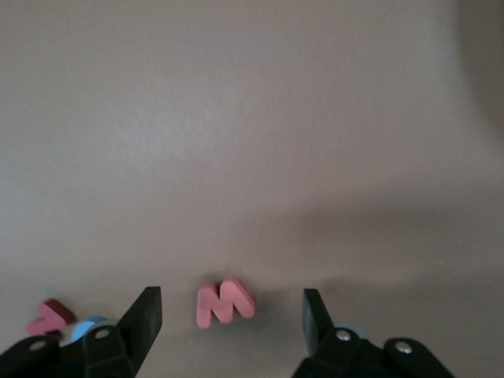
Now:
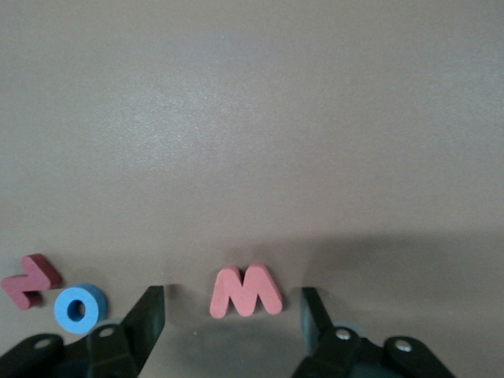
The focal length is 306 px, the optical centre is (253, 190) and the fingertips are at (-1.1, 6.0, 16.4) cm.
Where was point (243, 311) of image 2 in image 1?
[224, 319]
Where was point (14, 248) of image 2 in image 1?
[31, 297]
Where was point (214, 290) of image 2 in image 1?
[197, 306]
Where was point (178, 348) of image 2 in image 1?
[178, 356]
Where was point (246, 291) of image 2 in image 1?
[223, 303]
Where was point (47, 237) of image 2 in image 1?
[56, 282]
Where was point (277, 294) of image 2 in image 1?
[249, 301]
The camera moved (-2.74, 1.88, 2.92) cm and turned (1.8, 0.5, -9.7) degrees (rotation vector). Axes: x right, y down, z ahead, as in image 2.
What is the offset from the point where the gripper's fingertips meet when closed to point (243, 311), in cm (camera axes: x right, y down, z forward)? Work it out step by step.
Match in image 1: (224, 319)
Lens distortion: small
Corrected for the turn = (224, 319) rotated by (-1.8, -0.5, 9.7) degrees = (198, 323)
Parallax in x = 198 - 243 = -45 px
Pixels from centre = 198 - 253 = -55 px
Depth = (focal length * move right - pixels from centre * move ahead) / parallax = (306 * (-2.74) - (-55) * 2.92) / (-45) = (-838.44 - (-160.6)) / (-45) = -677.84 / (-45) = 15.1 cm
Right of the camera = (x - centre x) * depth / focal length = (243 - 253) * 15.1 / 306 = -0.5 cm
Down from the camera = (y - centre y) * depth / focal length = (311 - 190) * 15.1 / 306 = 6.0 cm
From the fingertips = (right, down, depth) - fingertips = (-0.5, 6.0, 15.1) - (-1.1, 6.0, 16.4) = (0.6, 0.0, -1.3) cm
Would closing now pinch that exact spot? yes
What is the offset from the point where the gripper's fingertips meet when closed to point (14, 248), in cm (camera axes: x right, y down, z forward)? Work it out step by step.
Match in image 1: (31, 297)
Lens distortion: small
Corrected for the turn = (31, 297) rotated by (-1.8, -0.5, 9.7) degrees = (9, 269)
Parallax in y = 269 - 248 = 21 px
Pixels from centre = 269 - 190 = 79 px
Depth = (focal length * move down - pixels from centre * move ahead) / parallax = (306 * 1.88 - 79 * 2.92) / 21 = (575.28 - 230.68) / 21 = 344.6 / 21 = 16.4 cm
Right of the camera ~ -13.0 cm
Down from the camera ~ 3.2 cm
From the fingertips = (right, down, depth) - fingertips = (-13.0, 3.2, 16.4) - (-1.1, 6.0, 16.4) = (-11.9, -2.8, 0.0) cm
Would closing now pinch that exact spot? no
